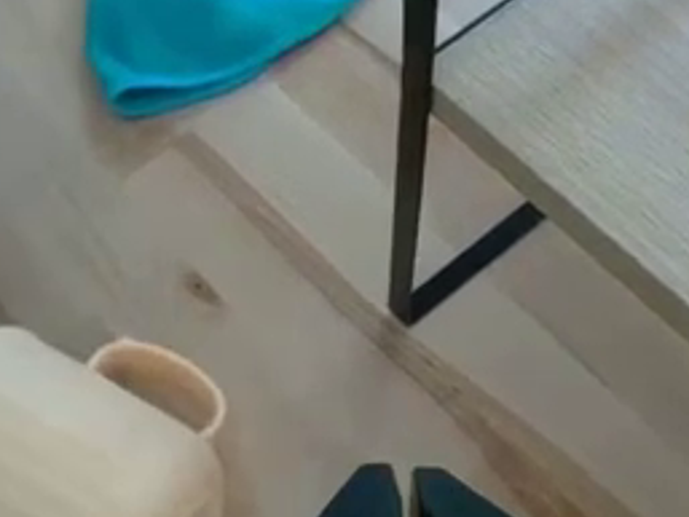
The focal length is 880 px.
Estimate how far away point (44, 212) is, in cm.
38.9
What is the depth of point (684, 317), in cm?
20.1
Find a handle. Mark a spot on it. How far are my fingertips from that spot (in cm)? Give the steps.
Where the fingertips would meet: at (424, 503), depth: about 10.9 cm
Handle: at (138, 365), depth: about 33.1 cm
Forward = object depth - fingertip depth = 33.1 - 10.9 = 22.2 cm
Right of the fingertips: about -8.6 cm
Down from the fingertips: about -1.4 cm
Distance = sqrt(forward^2 + right^2 + down^2) = sqrt(22.2^2 + (-8.6)^2 + (-1.4)^2) = 23.8 cm
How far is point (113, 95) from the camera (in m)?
0.394
